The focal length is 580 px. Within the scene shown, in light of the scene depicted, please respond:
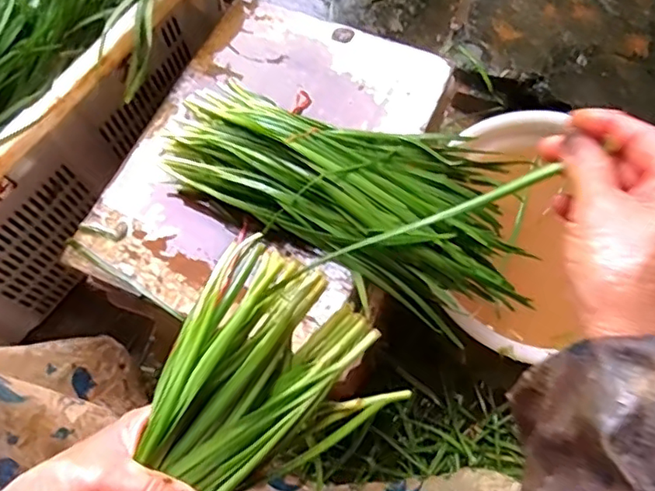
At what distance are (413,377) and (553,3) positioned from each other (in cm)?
77.5

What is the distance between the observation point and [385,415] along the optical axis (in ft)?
2.708

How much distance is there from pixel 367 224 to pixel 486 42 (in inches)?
25.42

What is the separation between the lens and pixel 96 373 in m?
0.694

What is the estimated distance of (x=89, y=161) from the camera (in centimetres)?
78.4

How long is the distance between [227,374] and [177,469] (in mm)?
62

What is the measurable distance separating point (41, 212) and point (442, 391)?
59.3 cm

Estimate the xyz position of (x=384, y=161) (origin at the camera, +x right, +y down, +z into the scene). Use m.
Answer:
(0.065, -0.095, 0.656)

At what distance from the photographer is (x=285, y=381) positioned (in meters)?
0.363

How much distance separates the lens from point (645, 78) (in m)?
1.066

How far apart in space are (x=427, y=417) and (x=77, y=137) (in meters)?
0.594

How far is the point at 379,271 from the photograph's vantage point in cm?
65.1

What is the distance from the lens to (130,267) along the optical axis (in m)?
0.660

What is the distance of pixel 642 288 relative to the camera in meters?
0.245

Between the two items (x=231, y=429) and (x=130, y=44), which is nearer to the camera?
(x=231, y=429)

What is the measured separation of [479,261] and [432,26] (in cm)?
72.5

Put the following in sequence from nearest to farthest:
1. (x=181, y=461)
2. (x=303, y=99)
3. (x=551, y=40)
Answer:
1. (x=181, y=461)
2. (x=303, y=99)
3. (x=551, y=40)

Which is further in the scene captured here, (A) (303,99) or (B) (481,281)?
(A) (303,99)

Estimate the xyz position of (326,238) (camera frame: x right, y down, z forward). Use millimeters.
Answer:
(0, -7, 620)

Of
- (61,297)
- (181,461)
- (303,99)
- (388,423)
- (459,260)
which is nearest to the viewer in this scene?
(181,461)

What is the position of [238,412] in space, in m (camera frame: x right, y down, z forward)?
(-0.053, 0.100, 0.354)

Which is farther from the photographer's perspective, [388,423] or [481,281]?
[388,423]

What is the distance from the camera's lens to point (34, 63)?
27.96 inches
